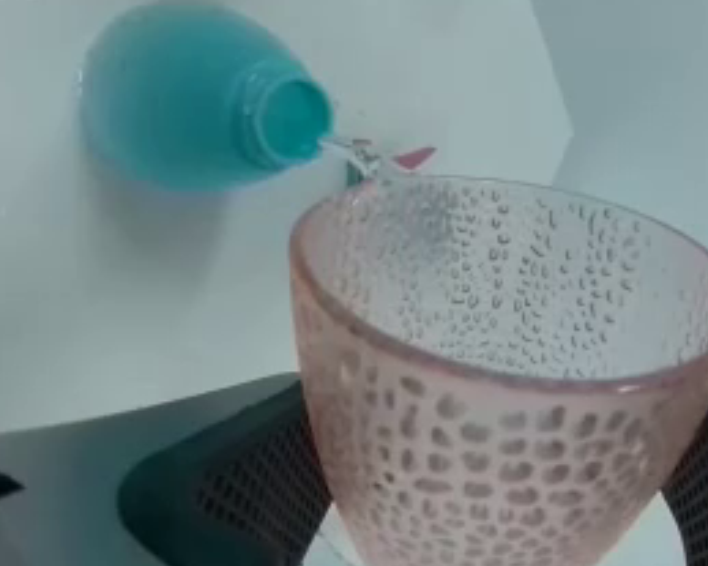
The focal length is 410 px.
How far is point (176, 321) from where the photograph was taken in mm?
271

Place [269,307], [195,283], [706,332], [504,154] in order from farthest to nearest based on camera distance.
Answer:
[504,154] → [269,307] → [195,283] → [706,332]

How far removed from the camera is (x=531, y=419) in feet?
0.151

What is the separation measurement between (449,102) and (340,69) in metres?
0.125

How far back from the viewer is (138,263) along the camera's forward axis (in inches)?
9.54

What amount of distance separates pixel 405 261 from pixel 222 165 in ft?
0.217

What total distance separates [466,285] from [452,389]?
6.1 cm

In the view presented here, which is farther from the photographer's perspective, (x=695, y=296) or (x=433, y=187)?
(x=433, y=187)

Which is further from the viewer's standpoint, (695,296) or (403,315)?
(403,315)

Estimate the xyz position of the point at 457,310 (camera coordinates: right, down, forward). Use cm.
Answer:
(2.6, 0.8, 10.8)

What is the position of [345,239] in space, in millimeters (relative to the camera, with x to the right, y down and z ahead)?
(-2, -9, 93)

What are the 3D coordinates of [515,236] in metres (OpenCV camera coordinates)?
(0.040, -0.011, 0.098)

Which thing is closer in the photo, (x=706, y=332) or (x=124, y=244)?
(x=706, y=332)

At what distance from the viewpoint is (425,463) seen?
5.9 cm

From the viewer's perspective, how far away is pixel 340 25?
0.823ft

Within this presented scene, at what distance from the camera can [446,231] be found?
0.331ft

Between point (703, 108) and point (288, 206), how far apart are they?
0.644m

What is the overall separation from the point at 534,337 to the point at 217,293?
22.4 centimetres

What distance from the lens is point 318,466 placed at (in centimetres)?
9.0

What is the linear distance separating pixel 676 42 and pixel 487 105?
524mm

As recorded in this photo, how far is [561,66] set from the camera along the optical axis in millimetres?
652

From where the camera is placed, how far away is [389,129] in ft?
1.039

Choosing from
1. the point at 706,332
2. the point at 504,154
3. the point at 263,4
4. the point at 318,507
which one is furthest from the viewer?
the point at 504,154
